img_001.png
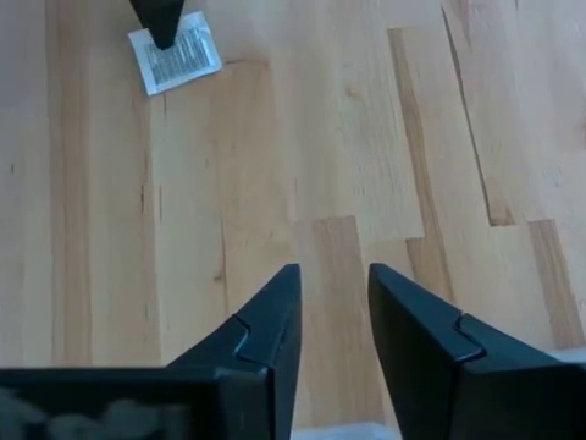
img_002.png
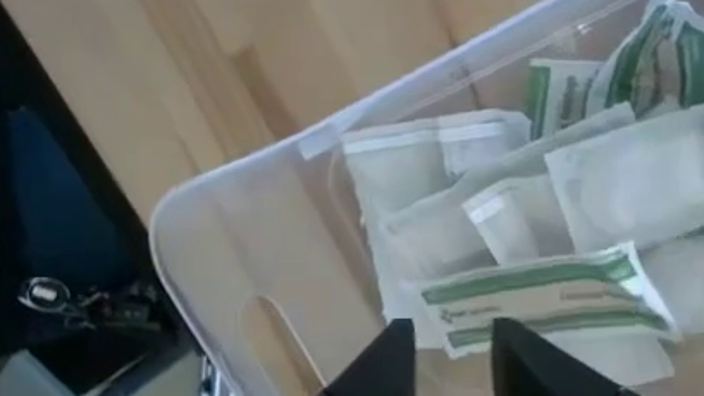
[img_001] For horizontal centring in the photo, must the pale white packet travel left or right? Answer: right
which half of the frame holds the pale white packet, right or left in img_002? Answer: right
